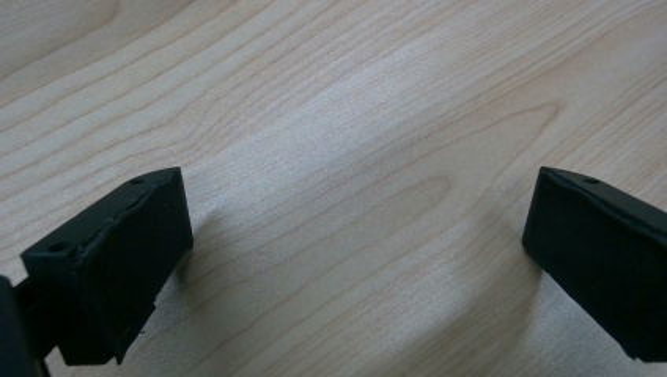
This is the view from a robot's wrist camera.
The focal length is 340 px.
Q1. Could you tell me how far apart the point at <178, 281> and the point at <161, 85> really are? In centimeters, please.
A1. Approximately 6.7 cm

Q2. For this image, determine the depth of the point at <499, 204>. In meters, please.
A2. Approximately 0.102 m

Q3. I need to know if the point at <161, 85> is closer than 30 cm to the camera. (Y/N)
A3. Y

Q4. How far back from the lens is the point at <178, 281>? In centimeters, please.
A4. Approximately 9.3 cm

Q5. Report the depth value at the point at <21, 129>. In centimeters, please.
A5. Approximately 10.9 cm

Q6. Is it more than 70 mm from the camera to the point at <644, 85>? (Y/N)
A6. Y

